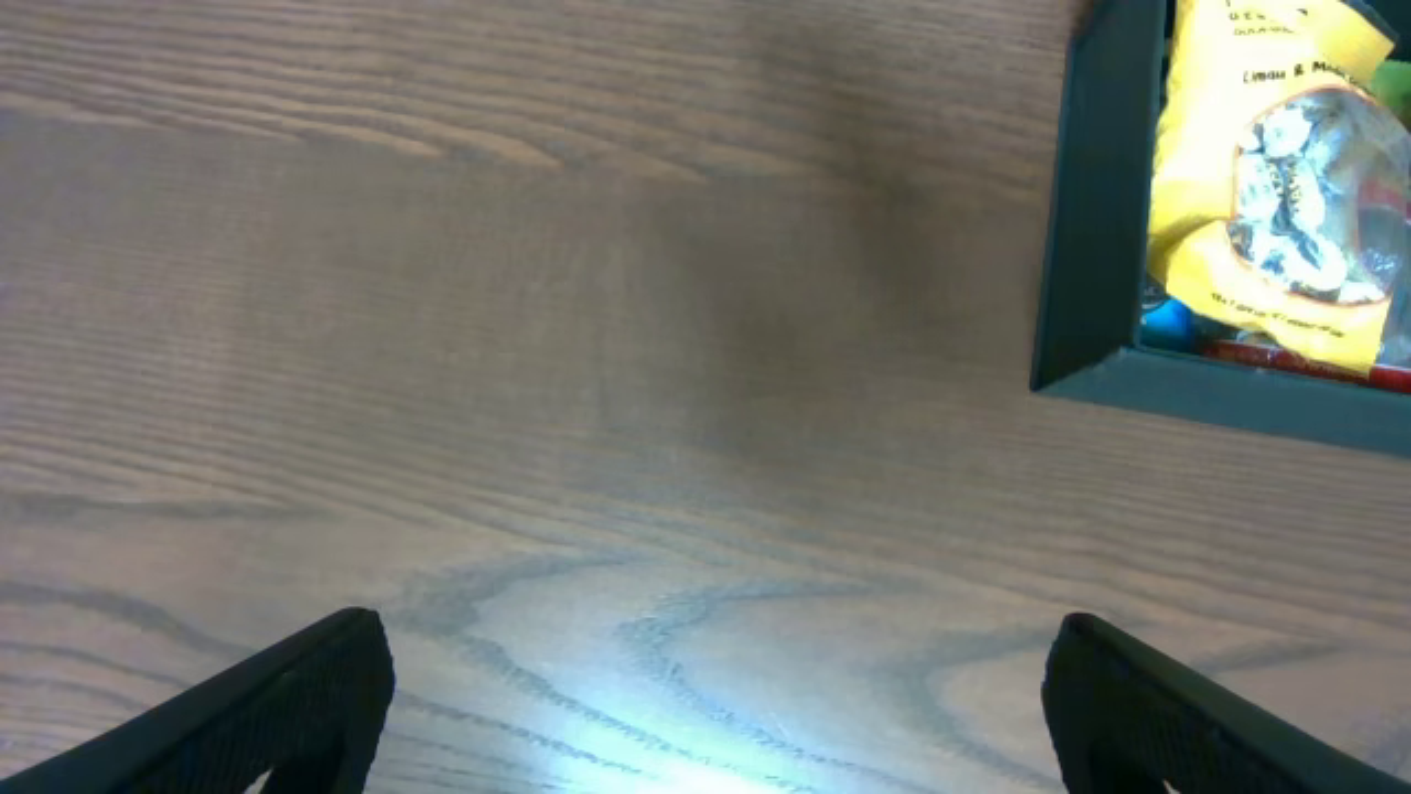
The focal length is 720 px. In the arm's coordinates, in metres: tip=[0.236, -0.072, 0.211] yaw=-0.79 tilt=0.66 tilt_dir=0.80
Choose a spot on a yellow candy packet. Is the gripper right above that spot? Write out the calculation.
Yellow candy packet: pixel (1282, 188)
Where the gripper would land: (715, 580)
Offset right in the picture: about 0.208 m
Offset up in the picture: about 0.143 m
Picture right, in the arm's axes = (cos(yaw), sin(yaw)) = (cos(-0.79), sin(-0.79)) = (0.704, -0.710)
Picture up, in the arm's axes = (-sin(yaw), cos(yaw)) = (0.710, 0.704)
Move = offset right * picture right + offset up * picture up = 0.208 * (0.704, -0.710) + 0.143 * (0.710, 0.704) = (0.248, -0.047) m
New position = tip + move = (0.236, -0.072) + (0.248, -0.047) = (0.484, -0.119) m
Length of the move = sqrt(0.248^2 + (-0.047)^2) = 0.252 m
Lined up (within 0.02 m)? 0.252 >= 0.02, so no
